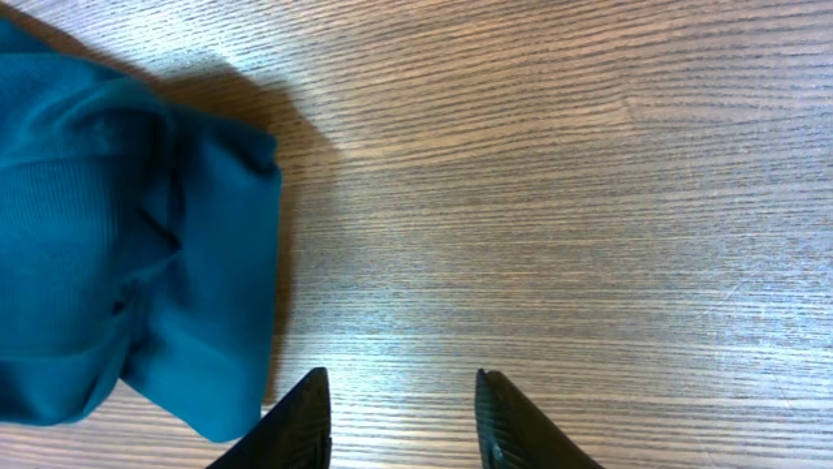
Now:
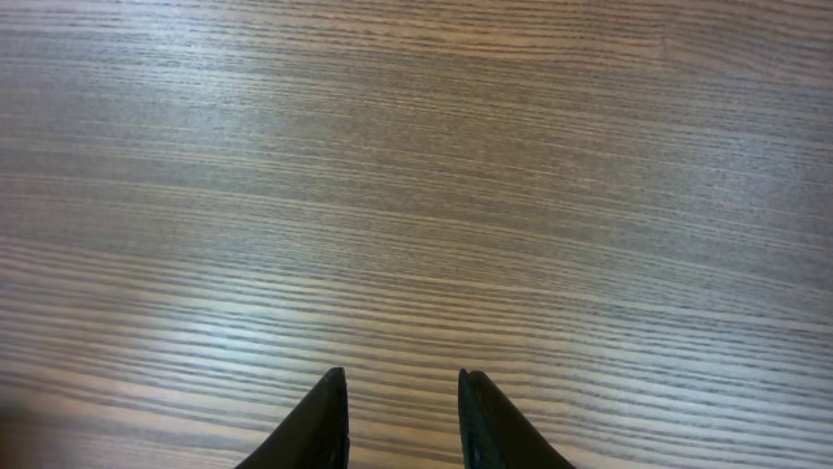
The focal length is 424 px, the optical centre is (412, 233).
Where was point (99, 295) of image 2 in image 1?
[145, 432]
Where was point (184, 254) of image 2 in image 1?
hidden
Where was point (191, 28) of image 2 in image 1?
hidden
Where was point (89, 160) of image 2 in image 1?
hidden
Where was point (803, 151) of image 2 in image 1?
out of view
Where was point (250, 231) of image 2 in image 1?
hidden
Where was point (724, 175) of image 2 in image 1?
[752, 240]
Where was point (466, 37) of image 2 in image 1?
[394, 149]
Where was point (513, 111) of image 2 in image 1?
[467, 214]
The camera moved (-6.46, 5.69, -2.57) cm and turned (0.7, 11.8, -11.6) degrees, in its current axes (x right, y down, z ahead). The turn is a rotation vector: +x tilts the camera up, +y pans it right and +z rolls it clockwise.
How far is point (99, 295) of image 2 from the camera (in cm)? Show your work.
In image 1: (145, 432)
Lens distortion: small
Corrected for the turn = (145, 432) rotated by (-0.7, -11.8, 11.6) degrees = (-45, 398)
Parallax in x = -45 - 99 = -144 px
Pixels from centre = -45 - 412 = -457 px
Depth = (focal length * move right - pixels from centre * move ahead) / parallax = (424 * (-6.46) - (-457) * (-2.57)) / (-144) = (-2739.04 - 1174.49) / (-144) = -3913.53 / (-144) = 27.2 cm
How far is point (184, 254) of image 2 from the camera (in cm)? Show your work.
In image 1: hidden, so can't triangulate
Depth by eye: about 25.5 cm
